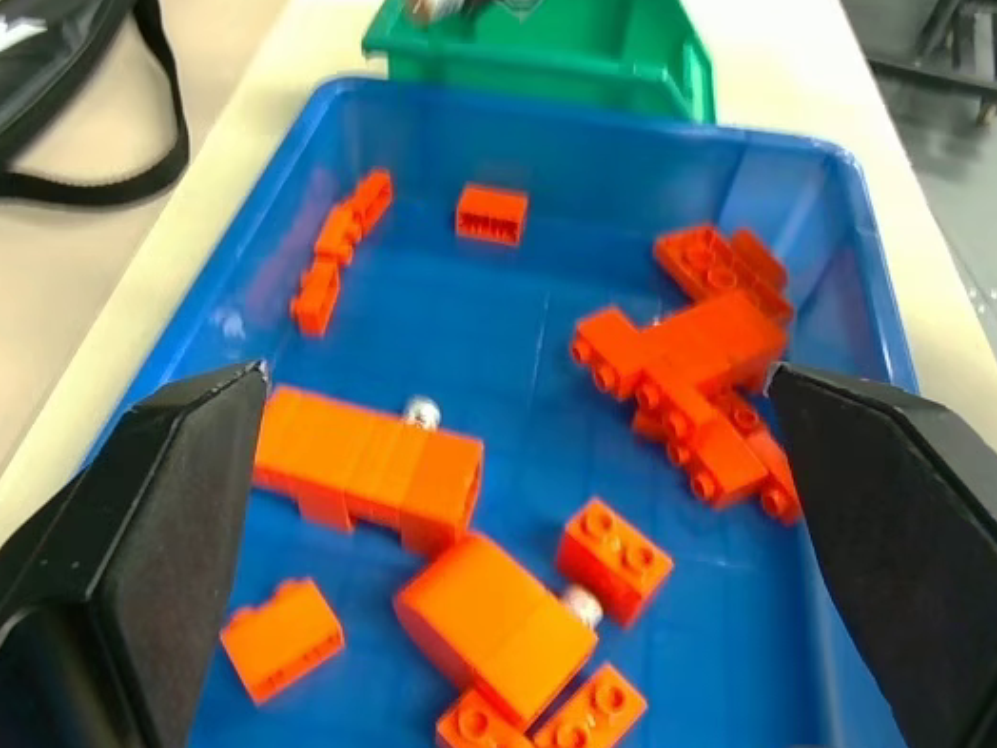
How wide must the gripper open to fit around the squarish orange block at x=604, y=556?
~3.0 cm

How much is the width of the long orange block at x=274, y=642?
~2.8 cm

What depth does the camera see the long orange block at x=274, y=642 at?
~20.5 cm

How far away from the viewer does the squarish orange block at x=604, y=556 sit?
~21.2 cm

